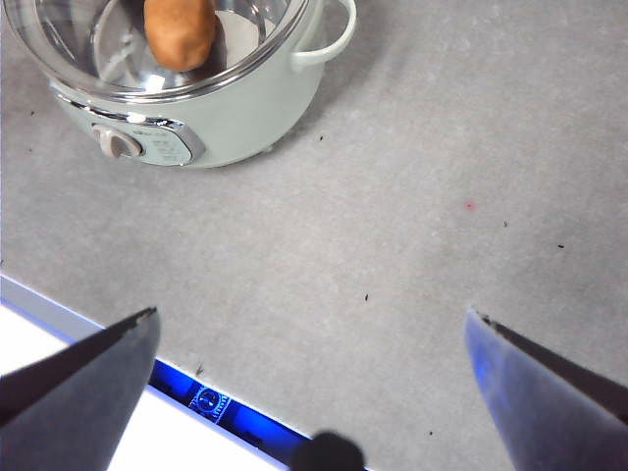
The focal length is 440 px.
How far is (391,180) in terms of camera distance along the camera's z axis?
1.432 feet

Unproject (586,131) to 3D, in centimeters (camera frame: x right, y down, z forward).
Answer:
(26.3, -10.2, 44.2)

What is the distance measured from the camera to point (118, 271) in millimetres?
421

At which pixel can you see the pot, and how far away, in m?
(235, 109), 0.343 m

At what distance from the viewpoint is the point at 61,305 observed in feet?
1.362

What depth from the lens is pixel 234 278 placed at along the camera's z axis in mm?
417

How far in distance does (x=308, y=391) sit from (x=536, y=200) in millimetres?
279

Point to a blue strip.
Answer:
(211, 400)

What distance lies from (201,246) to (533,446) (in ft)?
1.199

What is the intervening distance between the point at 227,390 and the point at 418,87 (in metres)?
0.349

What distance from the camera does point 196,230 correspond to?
1.410 feet

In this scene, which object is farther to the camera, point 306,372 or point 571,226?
point 571,226

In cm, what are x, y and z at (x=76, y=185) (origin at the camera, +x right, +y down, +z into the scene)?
(-24.5, -4.8, 44.3)

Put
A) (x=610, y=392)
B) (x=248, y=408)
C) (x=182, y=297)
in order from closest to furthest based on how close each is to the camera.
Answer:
1. (x=610, y=392)
2. (x=248, y=408)
3. (x=182, y=297)

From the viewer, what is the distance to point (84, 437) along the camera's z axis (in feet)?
0.299

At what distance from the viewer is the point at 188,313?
41.0 centimetres

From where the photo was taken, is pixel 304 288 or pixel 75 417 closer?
pixel 75 417

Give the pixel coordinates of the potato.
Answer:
[180,31]

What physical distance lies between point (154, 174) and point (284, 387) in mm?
243

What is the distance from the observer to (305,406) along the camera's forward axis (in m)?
0.387
